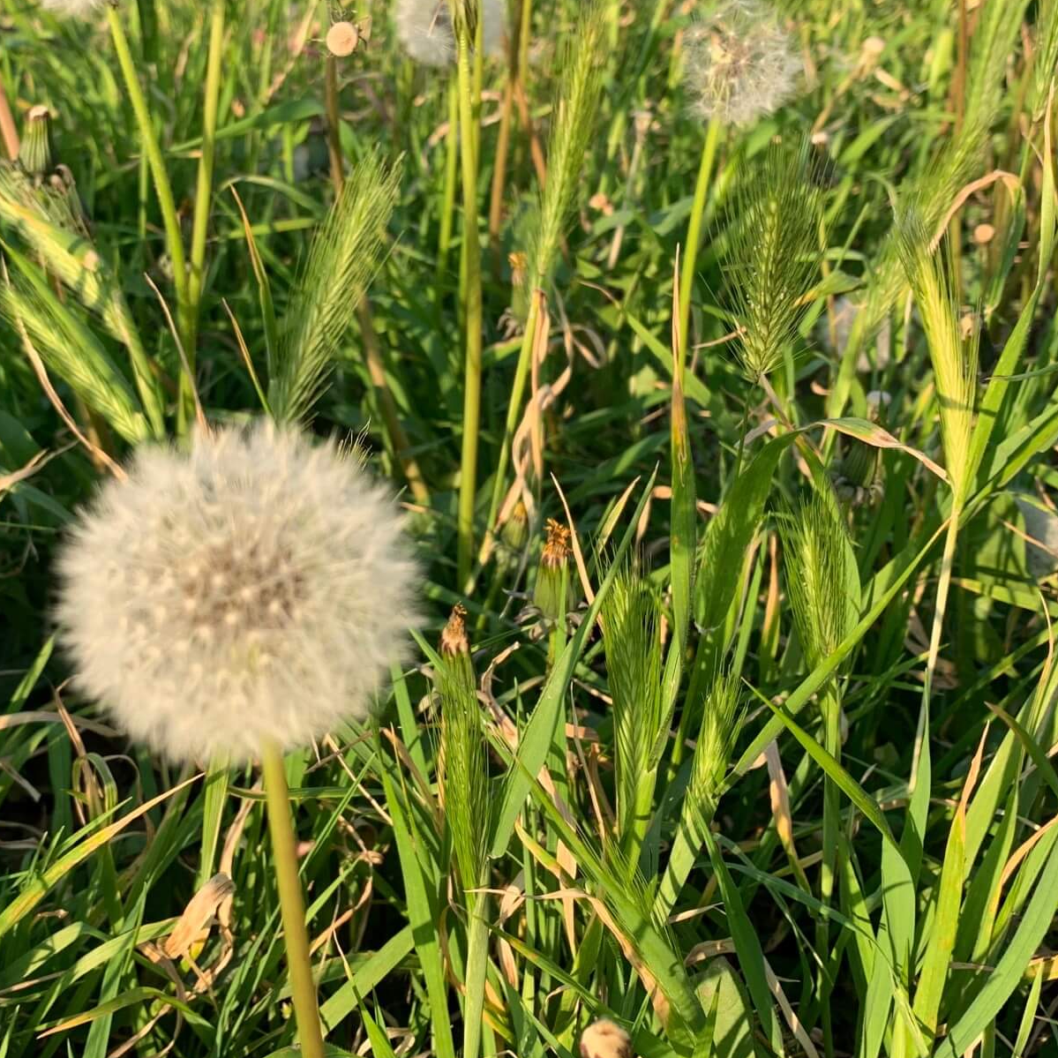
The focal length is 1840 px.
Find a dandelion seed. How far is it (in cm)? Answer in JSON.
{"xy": [238, 592], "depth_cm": 25.3}
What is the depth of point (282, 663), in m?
0.250
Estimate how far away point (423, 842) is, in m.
0.329
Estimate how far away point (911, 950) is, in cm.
32.4
